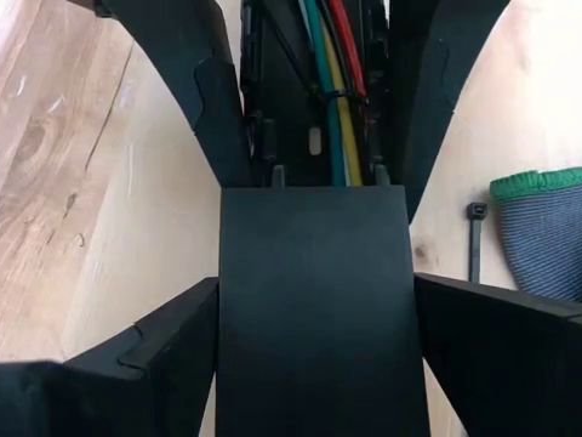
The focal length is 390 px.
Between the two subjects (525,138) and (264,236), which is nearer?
(264,236)

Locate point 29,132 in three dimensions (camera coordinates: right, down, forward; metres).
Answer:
(-0.110, -0.036, 0.161)

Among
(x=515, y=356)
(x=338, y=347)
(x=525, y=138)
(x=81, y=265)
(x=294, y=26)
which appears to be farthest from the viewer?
(x=525, y=138)

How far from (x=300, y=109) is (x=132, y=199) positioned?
0.260 feet

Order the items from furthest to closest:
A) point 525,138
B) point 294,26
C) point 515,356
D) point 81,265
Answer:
point 525,138
point 81,265
point 294,26
point 515,356

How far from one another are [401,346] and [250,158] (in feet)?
0.20

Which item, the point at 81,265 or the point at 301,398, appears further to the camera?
the point at 81,265

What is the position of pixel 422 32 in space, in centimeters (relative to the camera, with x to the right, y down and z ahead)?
(3.1, -4.4, 9.4)

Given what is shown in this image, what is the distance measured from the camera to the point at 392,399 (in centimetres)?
8.6

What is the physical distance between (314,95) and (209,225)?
0.07m

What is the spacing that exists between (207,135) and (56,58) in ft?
0.40

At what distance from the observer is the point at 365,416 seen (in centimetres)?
8.4

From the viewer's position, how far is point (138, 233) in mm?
149

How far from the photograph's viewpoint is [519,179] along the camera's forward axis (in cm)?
14.3

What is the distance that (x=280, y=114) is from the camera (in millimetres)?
116

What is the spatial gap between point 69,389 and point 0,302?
0.441 feet

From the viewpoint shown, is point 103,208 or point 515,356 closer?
point 515,356

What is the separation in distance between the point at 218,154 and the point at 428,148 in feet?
0.18

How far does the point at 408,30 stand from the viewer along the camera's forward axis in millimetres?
102

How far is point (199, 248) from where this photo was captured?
0.485 ft

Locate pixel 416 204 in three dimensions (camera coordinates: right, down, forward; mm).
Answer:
(35, -4, 112)

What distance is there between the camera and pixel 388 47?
11.6cm

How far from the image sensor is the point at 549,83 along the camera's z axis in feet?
0.57
